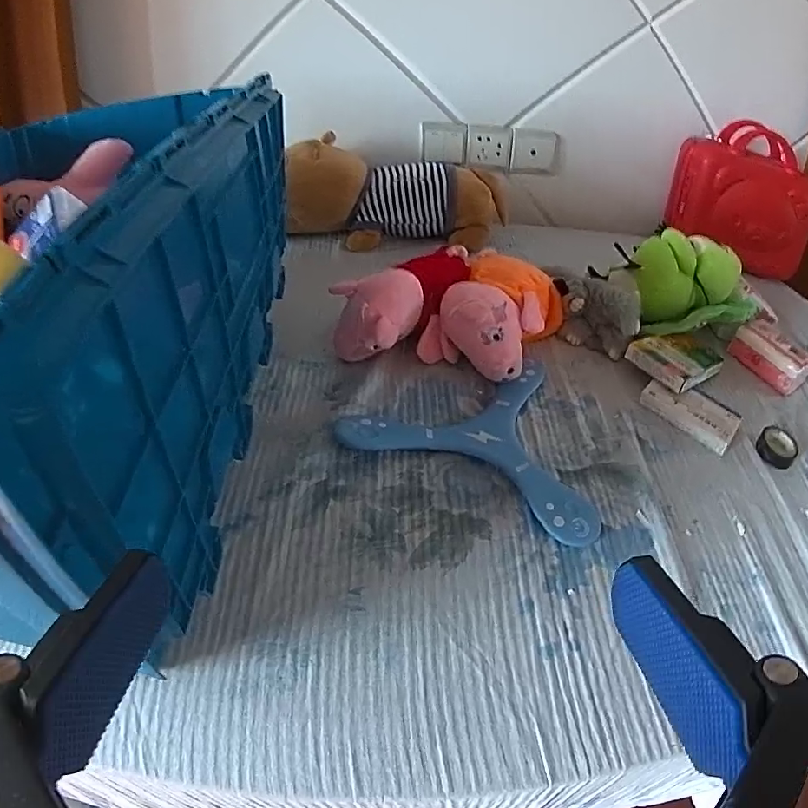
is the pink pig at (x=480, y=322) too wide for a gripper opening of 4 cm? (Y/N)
Y
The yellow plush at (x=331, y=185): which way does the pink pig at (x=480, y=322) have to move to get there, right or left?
left
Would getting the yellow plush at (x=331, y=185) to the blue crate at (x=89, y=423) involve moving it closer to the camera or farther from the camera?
closer
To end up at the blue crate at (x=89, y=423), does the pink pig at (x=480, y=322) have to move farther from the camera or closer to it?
closer
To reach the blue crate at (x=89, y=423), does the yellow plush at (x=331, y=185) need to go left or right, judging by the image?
left
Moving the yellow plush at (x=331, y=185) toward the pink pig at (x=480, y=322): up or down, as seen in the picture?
down
